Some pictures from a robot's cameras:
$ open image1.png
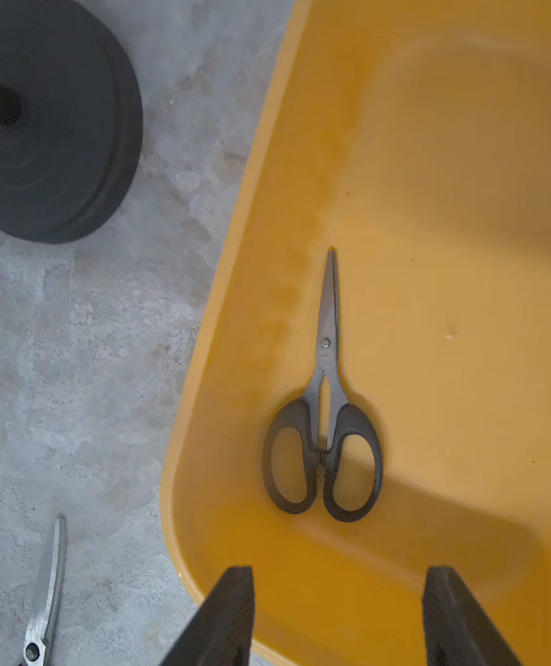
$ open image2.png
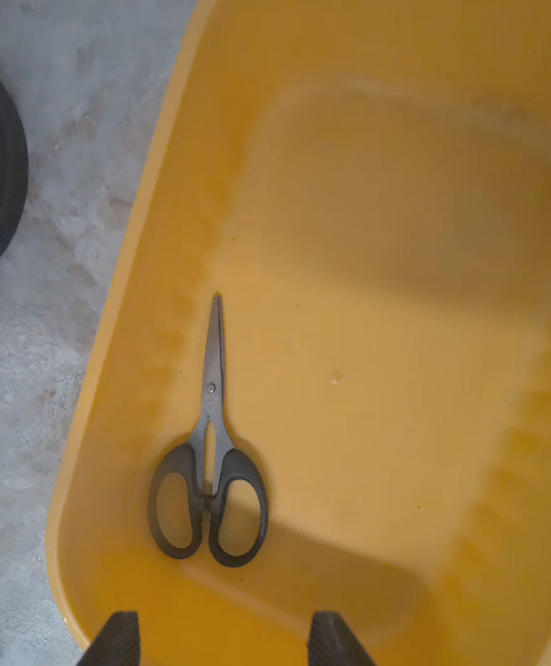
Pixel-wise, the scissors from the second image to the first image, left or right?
right
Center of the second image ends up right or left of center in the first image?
right
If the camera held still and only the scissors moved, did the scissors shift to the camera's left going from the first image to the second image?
yes
